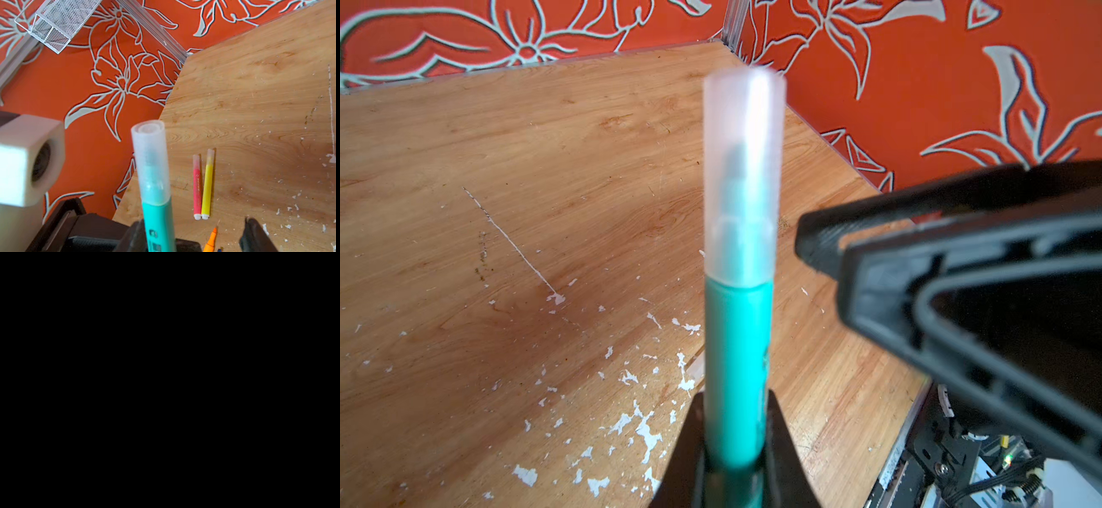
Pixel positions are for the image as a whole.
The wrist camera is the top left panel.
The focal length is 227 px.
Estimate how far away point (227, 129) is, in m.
0.515
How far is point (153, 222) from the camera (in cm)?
11.3
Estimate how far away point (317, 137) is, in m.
0.358
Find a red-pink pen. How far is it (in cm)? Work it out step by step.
Pixel: (196, 186)
Opposite edges: (197, 154), (197, 220)
Span in the image = 220 - 154 = 66 px
Actual span ~ 13.5 cm
Depth = focal length * actual span / span in the image = 227 * 13.5 / 66 = 46.4 cm
